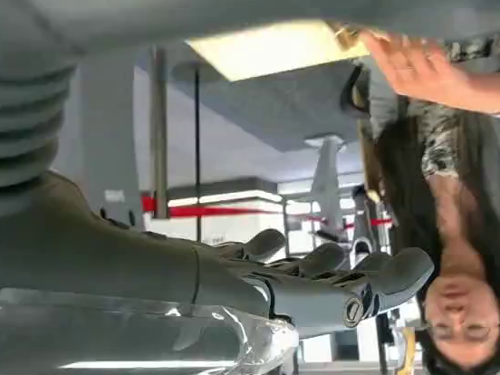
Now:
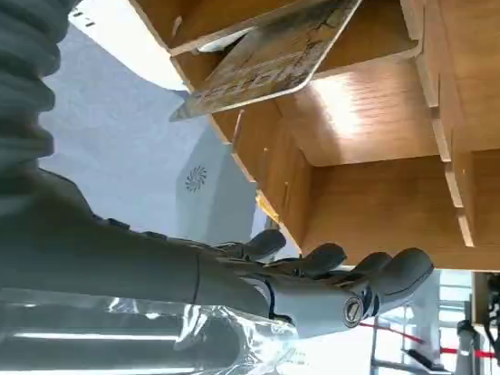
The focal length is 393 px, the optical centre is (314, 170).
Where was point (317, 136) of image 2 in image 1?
out of view
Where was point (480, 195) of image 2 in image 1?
out of view
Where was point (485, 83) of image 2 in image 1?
out of view
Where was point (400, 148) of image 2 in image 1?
out of view
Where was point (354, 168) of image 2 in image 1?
out of view
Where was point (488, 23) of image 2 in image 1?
out of view
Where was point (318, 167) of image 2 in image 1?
out of view
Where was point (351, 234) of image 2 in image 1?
out of view
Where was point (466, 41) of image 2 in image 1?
out of view
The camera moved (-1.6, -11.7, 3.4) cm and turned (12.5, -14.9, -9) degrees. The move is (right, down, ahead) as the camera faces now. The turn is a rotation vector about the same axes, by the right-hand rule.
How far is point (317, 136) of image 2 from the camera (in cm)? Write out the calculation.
In image 1: out of view, so can't triangulate
Estimated depth ≈ 23.0 cm
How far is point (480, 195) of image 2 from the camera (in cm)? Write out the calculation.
In image 1: out of view, so can't triangulate
Estimated depth ≈ 19.2 cm
